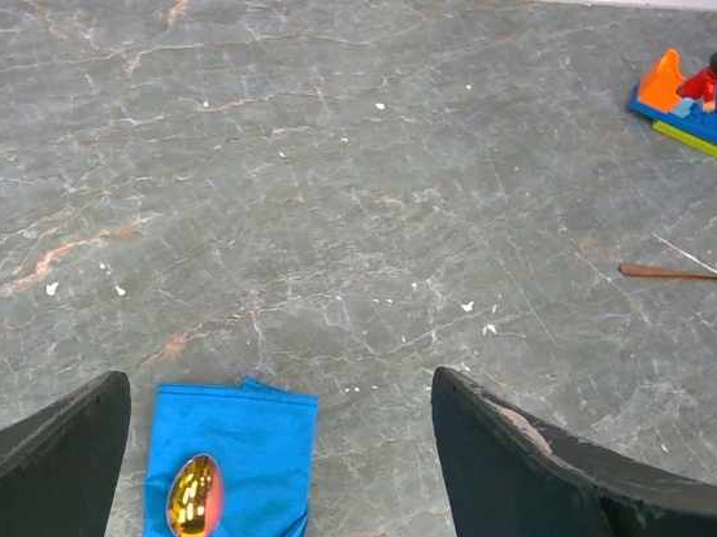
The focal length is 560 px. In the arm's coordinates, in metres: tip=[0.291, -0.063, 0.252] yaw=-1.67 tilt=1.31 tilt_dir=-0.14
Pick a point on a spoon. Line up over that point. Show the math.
Spoon: at (194, 505)
Going straight down, the gripper lands at: (230, 489)
Error right in the image ≈ -0.023 m
Error up in the image ≈ -0.011 m
Image right, in the arm's axes = (cos(yaw), sin(yaw)) = (cos(-1.67), sin(-1.67)) = (-0.099, -0.995)
Image up, in the arm's axes = (-sin(yaw), cos(yaw)) = (0.995, -0.099)
Move = error right * image right + error up * image up = -0.023 * (-0.099, -0.995) + (-0.011) * (0.995, -0.099) = (-0.009, 0.024) m
Target = tip + move = (0.291, -0.063) + (-0.009, 0.024) = (0.282, -0.039) m
Length of the move = sqrt((-0.009)^2 + 0.024^2) = 0.026 m
Already lined up (within 0.02 m)? 0.026 >= 0.02, so no
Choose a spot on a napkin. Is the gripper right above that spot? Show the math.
Napkin: at (243, 424)
Going straight down, the gripper lands at: (230, 489)
Error right in the image ≈ 0.006 m
Error up in the image ≈ 0.040 m
Image right, in the arm's axes = (cos(yaw), sin(yaw)) = (cos(-1.67), sin(-1.67)) = (-0.099, -0.995)
Image up, in the arm's axes = (-sin(yaw), cos(yaw)) = (0.995, -0.099)
Move = error right * image right + error up * image up = 0.006 * (-0.099, -0.995) + 0.040 * (0.995, -0.099) = (0.039, -0.010) m
Target = tip + move = (0.291, -0.063) + (0.039, -0.010) = (0.330, -0.073) m
Length of the move = sqrt(0.039^2 + (-0.010)^2) = 0.040 m
Lined up (within 0.02 m)? 0.040 >= 0.02, so no
